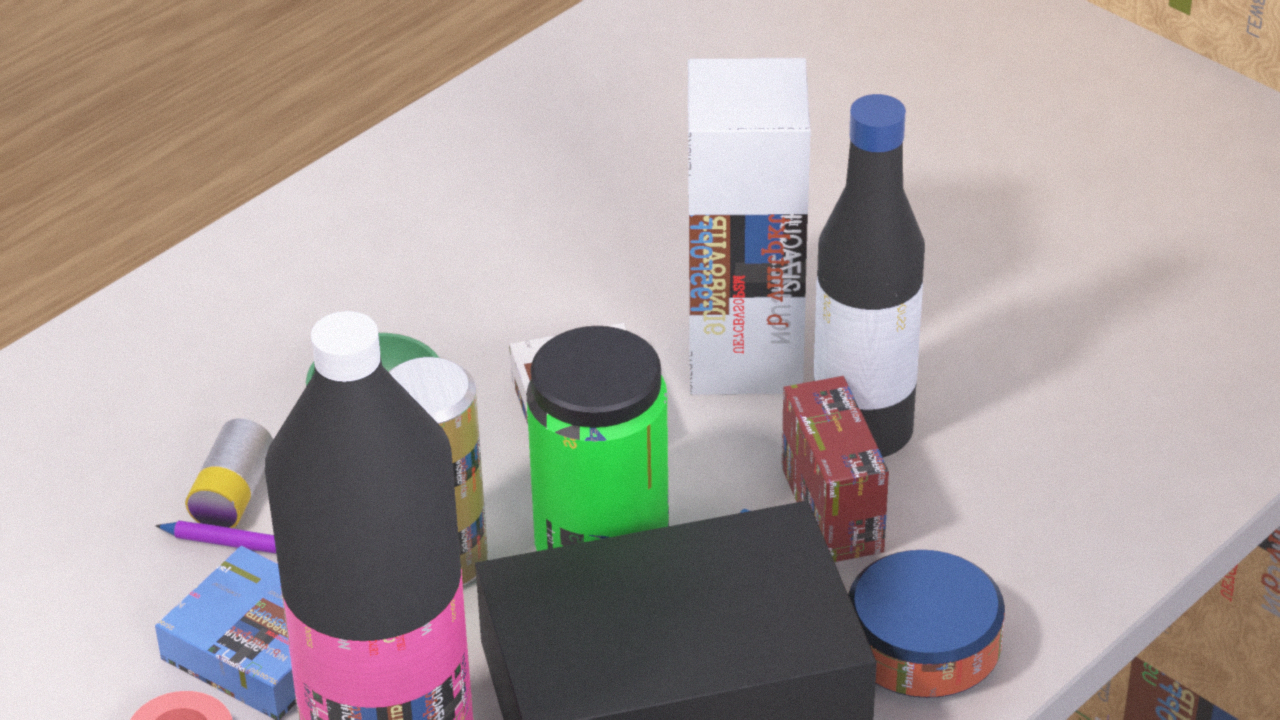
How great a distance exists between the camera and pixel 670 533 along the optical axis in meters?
1.562

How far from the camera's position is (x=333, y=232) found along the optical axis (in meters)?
1.863

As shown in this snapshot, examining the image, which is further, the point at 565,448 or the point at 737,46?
the point at 737,46

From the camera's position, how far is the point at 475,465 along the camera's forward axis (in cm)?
157.4

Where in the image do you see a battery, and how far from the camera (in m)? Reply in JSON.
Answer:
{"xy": [229, 474], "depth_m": 1.649}

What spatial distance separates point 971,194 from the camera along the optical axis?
1.882 meters

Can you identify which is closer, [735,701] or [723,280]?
[735,701]

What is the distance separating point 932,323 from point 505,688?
1.379 ft

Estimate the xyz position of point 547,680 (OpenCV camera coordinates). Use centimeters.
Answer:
(-4.7, 16.4, 148.4)

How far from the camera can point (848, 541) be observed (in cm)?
162.3

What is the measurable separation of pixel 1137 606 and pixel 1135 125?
44.6cm

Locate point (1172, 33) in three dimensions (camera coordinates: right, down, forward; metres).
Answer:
(0.368, -0.226, 2.004)

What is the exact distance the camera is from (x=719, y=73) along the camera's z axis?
1650mm

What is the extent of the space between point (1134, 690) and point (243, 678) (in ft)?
3.494

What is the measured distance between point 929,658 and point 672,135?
0.524 metres

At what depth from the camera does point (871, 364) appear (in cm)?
164.6

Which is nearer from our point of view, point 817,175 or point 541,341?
point 541,341

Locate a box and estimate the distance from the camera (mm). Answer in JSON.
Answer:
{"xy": [835, 466], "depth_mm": 1598}

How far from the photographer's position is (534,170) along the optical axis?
1.909 metres
